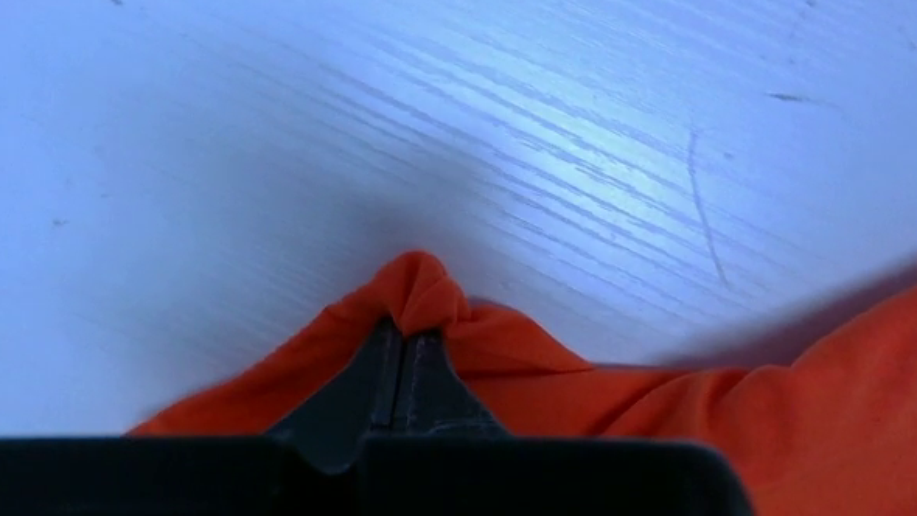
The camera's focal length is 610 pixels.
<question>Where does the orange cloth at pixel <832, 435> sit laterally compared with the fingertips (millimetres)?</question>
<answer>103 mm to the right.</answer>
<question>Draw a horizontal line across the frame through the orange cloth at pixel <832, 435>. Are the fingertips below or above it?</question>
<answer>Above.</answer>
